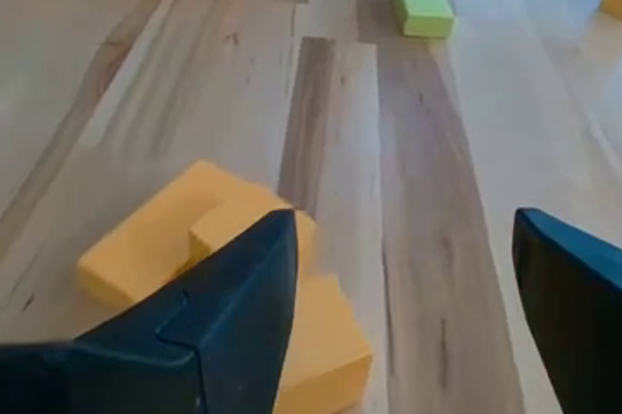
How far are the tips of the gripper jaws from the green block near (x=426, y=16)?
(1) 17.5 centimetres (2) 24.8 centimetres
(2) 24.8 centimetres
